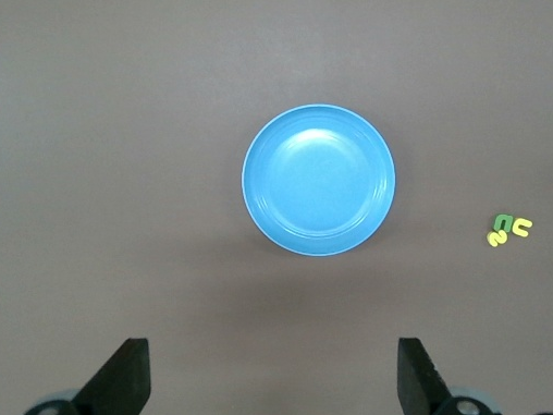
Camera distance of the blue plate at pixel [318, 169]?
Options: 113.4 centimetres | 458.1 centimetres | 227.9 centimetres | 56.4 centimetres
56.4 centimetres
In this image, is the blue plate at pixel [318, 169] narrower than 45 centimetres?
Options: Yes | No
Yes
